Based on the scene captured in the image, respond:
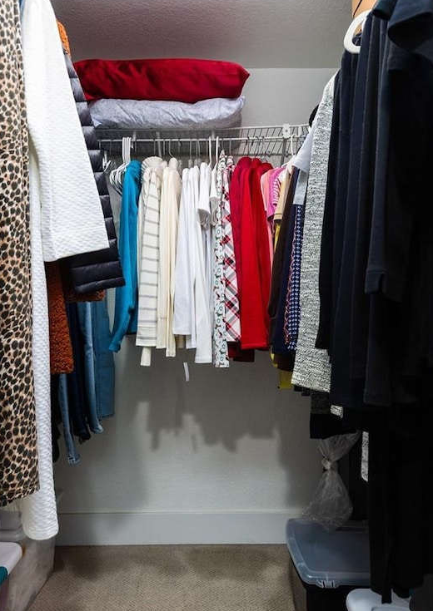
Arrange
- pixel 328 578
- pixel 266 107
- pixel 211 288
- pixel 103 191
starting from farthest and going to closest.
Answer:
pixel 266 107, pixel 211 288, pixel 328 578, pixel 103 191

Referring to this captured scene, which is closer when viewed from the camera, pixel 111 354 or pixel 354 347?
pixel 354 347

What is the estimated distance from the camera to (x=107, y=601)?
5.74 ft

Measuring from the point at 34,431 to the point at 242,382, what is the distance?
151 centimetres

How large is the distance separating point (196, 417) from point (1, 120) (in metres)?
1.72

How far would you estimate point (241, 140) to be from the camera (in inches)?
78.0

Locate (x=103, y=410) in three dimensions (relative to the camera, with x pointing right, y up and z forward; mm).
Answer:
(-478, -445, 1924)

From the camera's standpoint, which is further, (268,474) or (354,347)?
(268,474)

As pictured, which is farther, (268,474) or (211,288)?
(268,474)

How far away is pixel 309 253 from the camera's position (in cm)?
112

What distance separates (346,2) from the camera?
1653 millimetres

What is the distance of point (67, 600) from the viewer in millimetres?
1758

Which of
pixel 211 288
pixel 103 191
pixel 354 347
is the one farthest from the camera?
pixel 211 288

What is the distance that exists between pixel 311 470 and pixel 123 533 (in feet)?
3.14

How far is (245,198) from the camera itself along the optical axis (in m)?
1.70

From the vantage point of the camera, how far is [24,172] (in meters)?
0.79

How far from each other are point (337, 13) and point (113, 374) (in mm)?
1717

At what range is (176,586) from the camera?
6.02 feet

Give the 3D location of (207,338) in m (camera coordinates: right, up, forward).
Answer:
(-0.03, -0.12, 1.69)

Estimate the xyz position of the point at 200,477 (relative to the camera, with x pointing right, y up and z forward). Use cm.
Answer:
(-8, -84, 223)

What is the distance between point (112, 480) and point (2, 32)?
1974 millimetres

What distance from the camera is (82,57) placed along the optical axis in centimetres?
205

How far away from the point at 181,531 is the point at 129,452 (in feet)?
1.47
